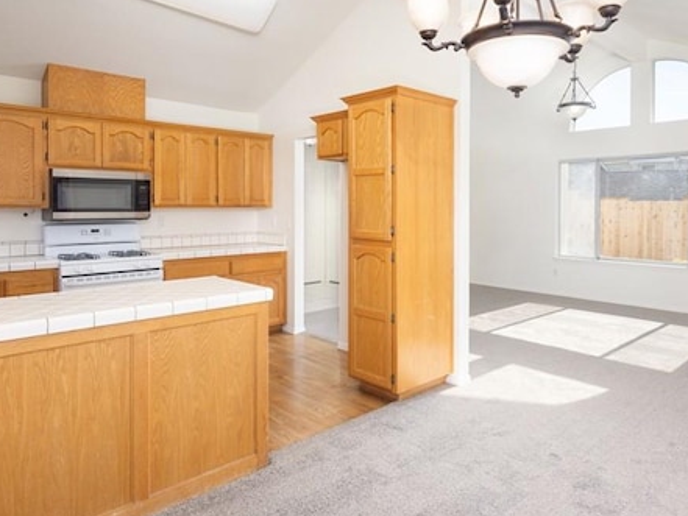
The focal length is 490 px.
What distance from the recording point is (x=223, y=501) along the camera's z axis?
7.69 feet

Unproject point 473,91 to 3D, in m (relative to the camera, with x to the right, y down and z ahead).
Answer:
(2.08, -2.68, 7.56)

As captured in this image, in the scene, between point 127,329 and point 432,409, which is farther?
point 432,409

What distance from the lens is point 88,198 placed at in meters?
4.60

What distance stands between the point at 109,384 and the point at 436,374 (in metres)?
2.21

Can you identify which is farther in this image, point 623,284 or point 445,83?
point 623,284

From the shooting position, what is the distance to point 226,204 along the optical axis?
17.6 ft

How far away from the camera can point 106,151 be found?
464cm

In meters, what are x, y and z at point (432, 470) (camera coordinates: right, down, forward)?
(0.46, 1.07, 2.51)

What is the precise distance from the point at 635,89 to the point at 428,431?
18.3 feet

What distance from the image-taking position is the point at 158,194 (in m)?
4.98

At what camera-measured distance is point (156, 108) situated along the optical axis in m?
5.28

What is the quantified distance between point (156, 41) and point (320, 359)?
313cm

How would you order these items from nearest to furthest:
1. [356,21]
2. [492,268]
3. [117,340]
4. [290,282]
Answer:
[117,340]
[356,21]
[290,282]
[492,268]

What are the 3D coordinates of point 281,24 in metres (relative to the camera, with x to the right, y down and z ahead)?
(-0.56, -2.17, 4.54)

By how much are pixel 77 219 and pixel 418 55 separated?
3.23 metres

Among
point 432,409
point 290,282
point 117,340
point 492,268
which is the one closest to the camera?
point 117,340

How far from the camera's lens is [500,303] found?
6.77 metres

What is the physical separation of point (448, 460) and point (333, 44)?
12.5 ft

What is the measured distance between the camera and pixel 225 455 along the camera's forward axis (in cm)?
250

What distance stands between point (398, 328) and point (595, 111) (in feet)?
17.4

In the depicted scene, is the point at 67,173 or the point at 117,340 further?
the point at 67,173

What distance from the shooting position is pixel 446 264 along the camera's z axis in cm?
365
